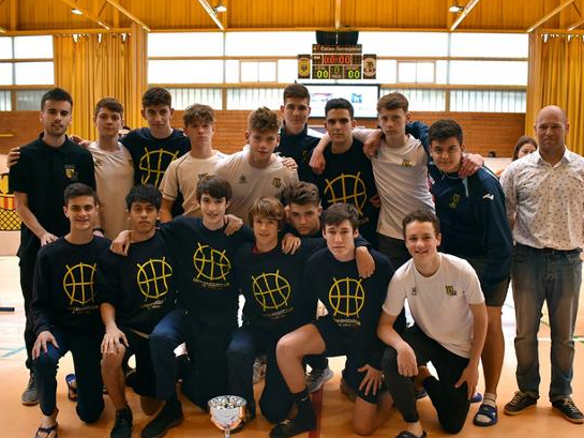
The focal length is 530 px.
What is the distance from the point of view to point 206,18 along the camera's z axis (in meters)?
17.5

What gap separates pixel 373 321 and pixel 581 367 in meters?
2.39

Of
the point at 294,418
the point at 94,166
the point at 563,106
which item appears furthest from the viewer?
the point at 563,106

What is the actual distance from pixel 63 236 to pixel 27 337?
80 cm

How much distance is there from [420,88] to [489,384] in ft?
49.5

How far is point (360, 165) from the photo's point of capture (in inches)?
162

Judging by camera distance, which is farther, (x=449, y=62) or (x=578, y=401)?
(x=449, y=62)

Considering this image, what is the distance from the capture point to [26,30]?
18.2 meters

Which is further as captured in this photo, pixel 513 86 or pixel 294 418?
pixel 513 86

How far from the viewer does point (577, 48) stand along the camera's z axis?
56.2ft

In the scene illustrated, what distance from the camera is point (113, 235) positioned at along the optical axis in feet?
13.8

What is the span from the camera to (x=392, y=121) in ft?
12.9

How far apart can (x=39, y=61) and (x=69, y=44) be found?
1.38m

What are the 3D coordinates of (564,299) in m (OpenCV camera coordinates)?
(1.85, 0.55, 3.65)

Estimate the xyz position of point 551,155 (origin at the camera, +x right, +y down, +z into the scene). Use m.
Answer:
(1.79, -0.44, 3.69)

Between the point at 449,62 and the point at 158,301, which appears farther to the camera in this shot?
the point at 449,62

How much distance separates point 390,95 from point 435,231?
1.20 metres

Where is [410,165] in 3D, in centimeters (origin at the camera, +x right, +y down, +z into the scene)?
(90, -40, 402)

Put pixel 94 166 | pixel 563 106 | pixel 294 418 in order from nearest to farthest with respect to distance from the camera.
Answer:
pixel 294 418, pixel 94 166, pixel 563 106

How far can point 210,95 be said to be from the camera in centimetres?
1814

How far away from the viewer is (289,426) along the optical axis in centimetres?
334

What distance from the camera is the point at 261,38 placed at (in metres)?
17.7

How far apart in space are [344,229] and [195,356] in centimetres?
138
